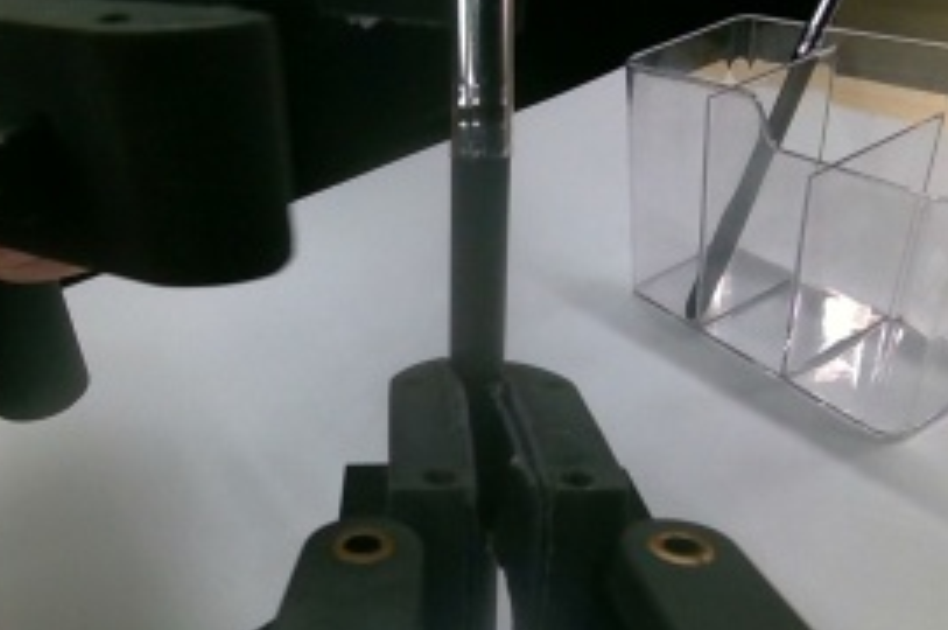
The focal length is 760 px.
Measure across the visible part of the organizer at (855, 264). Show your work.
Actual span ≈ 12.3 cm
Edges: (824, 403), (876, 35)
Apparent span = √((876 - 824)² + (403 - 35)²) = 372 px
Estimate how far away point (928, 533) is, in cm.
21.4
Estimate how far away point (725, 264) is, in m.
0.271
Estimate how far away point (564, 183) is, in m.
0.430
